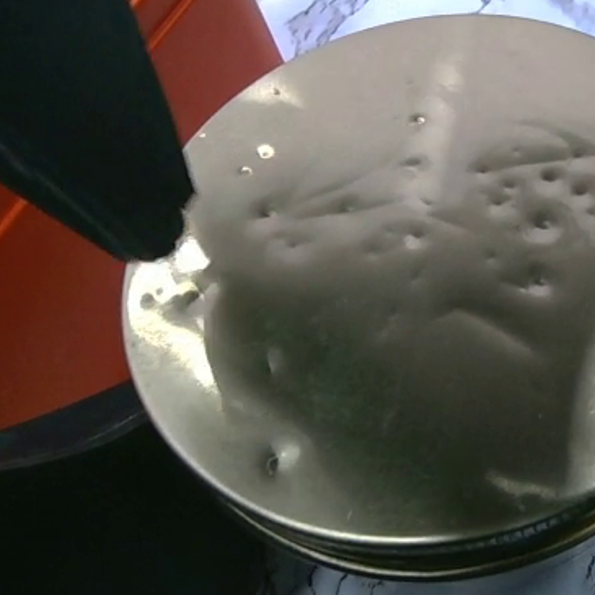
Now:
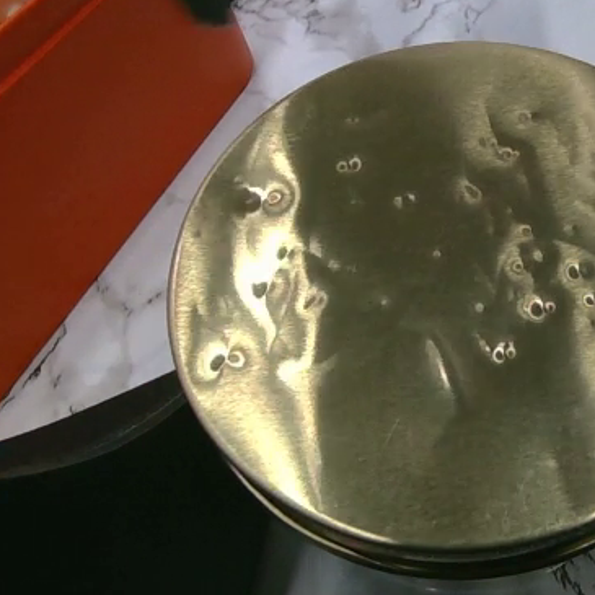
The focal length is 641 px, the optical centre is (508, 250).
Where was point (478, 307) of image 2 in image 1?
moved
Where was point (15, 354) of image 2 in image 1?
out of view
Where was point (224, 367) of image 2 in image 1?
moved
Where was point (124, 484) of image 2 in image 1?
on the gripper
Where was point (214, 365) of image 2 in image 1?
moved
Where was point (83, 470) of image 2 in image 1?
on the gripper
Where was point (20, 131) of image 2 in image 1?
out of view
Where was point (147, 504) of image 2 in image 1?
on the gripper
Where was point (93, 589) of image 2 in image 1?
on the gripper
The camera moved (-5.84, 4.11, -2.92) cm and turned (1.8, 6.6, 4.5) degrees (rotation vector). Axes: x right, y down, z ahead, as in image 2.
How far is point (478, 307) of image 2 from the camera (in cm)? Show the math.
In image 1: it moved, so can't triangulate
Estimated depth ≈ 8.4 cm
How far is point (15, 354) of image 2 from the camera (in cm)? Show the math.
In image 1: out of view, so can't triangulate
Estimated depth ≈ 14.6 cm
